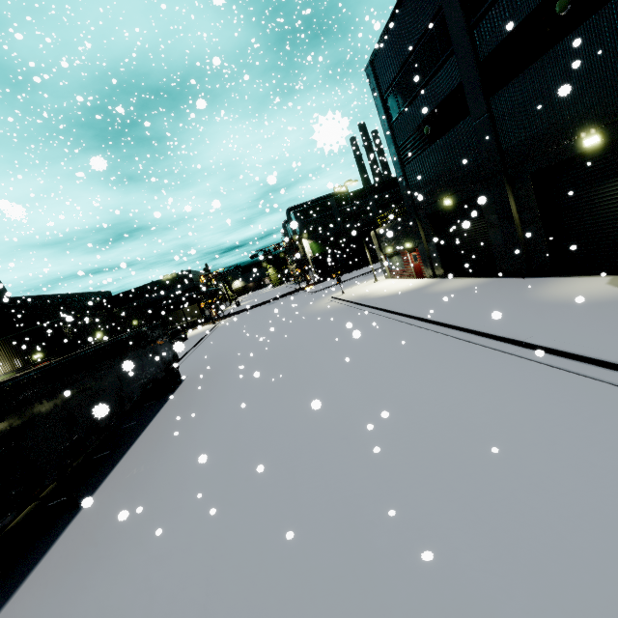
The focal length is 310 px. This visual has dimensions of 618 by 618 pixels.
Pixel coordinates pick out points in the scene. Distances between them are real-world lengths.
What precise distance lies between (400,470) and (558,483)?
238 centimetres

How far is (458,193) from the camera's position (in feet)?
55.4

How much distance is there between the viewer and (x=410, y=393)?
8391 mm

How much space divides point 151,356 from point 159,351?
4.35 feet

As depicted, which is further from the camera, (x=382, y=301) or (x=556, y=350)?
(x=382, y=301)

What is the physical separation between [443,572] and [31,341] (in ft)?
98.9

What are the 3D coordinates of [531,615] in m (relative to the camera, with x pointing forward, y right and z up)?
(3.21, 2.31, -3.19)

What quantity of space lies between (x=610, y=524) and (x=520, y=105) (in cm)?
1396

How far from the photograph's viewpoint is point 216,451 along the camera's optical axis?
905cm

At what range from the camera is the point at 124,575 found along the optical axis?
224 inches

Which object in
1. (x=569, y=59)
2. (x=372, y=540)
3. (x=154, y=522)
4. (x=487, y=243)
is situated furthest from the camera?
(x=487, y=243)

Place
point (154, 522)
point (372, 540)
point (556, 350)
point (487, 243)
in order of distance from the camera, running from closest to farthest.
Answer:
point (372, 540)
point (154, 522)
point (556, 350)
point (487, 243)

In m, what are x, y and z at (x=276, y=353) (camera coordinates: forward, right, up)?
(17.88, -1.87, -2.60)

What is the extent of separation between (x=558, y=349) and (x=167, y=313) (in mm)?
63130

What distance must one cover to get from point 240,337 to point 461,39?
2453 centimetres

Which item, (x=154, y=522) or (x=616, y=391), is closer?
(x=616, y=391)

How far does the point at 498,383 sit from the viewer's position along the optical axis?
7414 millimetres

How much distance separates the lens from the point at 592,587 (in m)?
3.26

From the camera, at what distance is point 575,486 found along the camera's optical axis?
172 inches

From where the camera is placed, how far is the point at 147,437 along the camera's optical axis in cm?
1209

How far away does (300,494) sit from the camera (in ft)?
20.0

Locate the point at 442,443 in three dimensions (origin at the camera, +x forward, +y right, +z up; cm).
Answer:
(612, 265, -267)

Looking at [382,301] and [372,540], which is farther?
[382,301]
